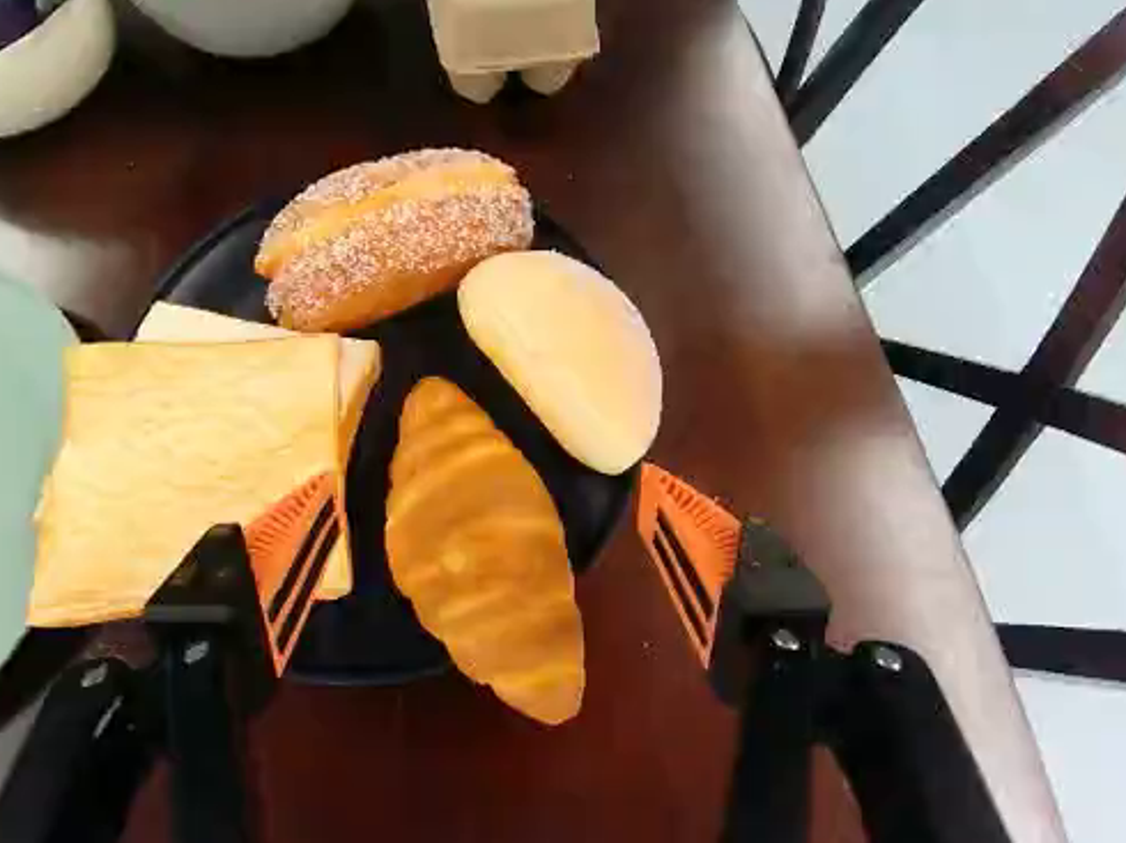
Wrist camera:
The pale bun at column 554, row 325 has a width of 6.0 centimetres.
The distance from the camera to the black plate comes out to 22.7 centimetres.
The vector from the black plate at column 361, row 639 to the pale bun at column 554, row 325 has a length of 15.3 centimetres.
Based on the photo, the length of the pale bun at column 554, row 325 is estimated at 10.5 centimetres.
